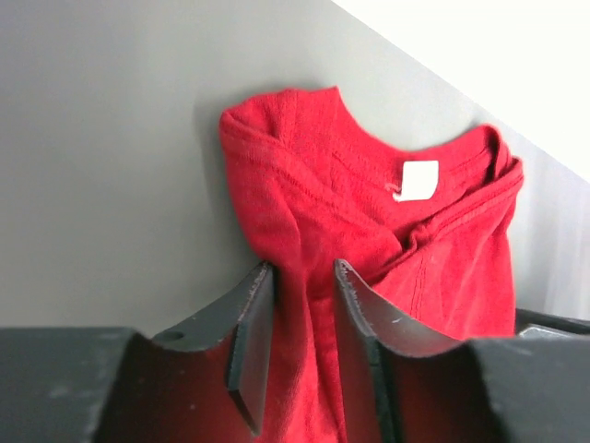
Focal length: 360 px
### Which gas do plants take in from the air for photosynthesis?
Carbon dioxide

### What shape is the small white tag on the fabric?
Roughly rectangular

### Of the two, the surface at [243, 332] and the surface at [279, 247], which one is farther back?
The surface at [279, 247].

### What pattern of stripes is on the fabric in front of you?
No stripes; it's plain

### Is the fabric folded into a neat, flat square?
No, it is lying crumpled and wrinkled.

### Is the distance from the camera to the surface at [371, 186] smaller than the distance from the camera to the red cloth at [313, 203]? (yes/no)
No.

